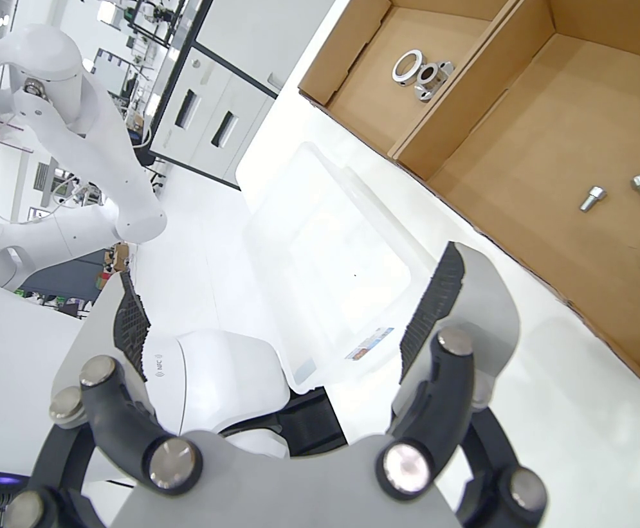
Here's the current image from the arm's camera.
<question>How much distance separates the camera from the surface at 258,93? (Unit: m)</question>
<answer>approx. 0.968 m</answer>
<question>Which is closer to where the photo was taken from, the surface at 560,393 or the surface at 543,42?</question>
<answer>the surface at 560,393</answer>
<question>Would you say the surface at 56,62 is behind the surface at 228,247, depth-wise, from the camera's view?</question>
<answer>no</answer>
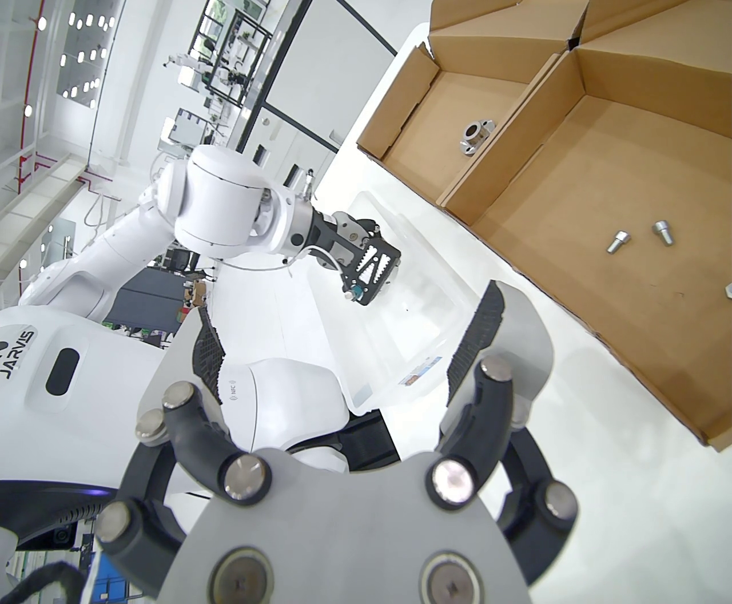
<question>How much distance separates the camera from the surface at 349,167? (Unit: m)</question>
<answer>approx. 0.730 m</answer>
<question>Which is closer to where the photo was taken from, the surface at 609,511 or the surface at 465,392?</question>
<answer>the surface at 465,392</answer>
<question>Would you say the surface at 632,353 is behind the surface at 593,289, depth-wise, from the camera's view?</question>
<answer>no</answer>
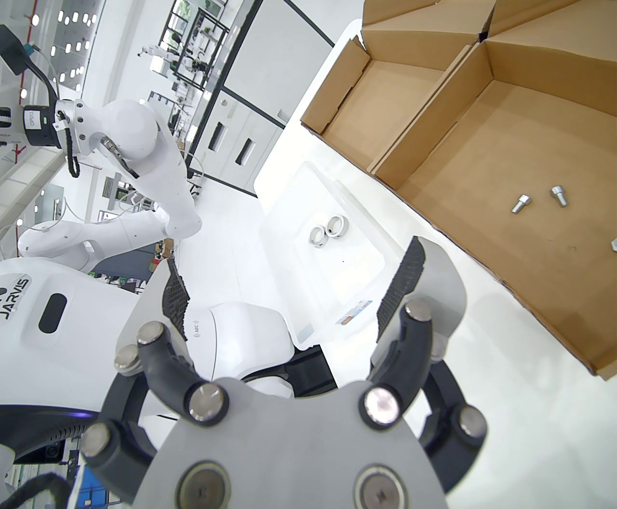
<question>How much distance separates the camera from the surface at 241,182? (Unit: m)</question>
<answer>approx. 1.133 m</answer>
<question>Which is closer to where the photo was taken from, the surface at 51,180 or the surface at 274,92?</question>
<answer>the surface at 274,92</answer>
<question>Would you say the surface at 424,408 is behind the surface at 209,203, depth-wise, from the camera's view?</question>
<answer>no</answer>
